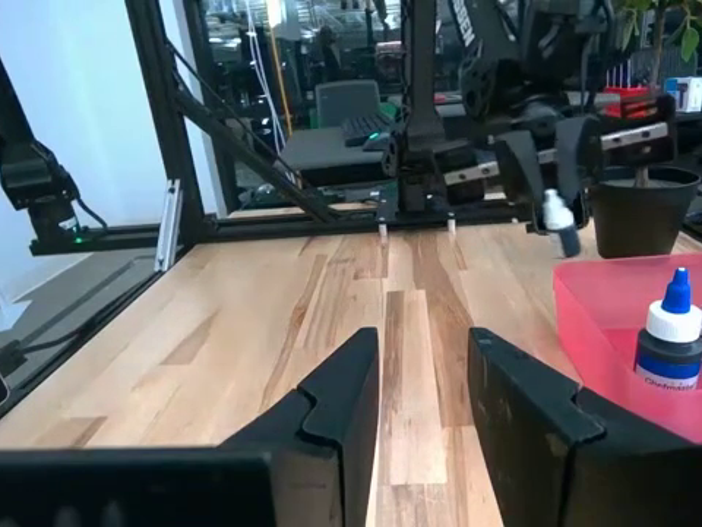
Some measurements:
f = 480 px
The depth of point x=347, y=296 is 0.559 m.
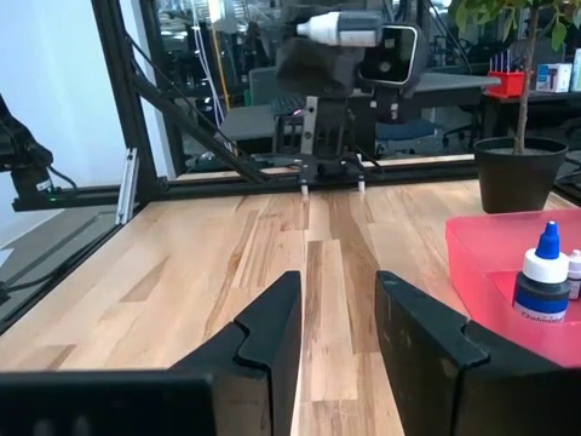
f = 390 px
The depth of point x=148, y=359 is 0.350 m.
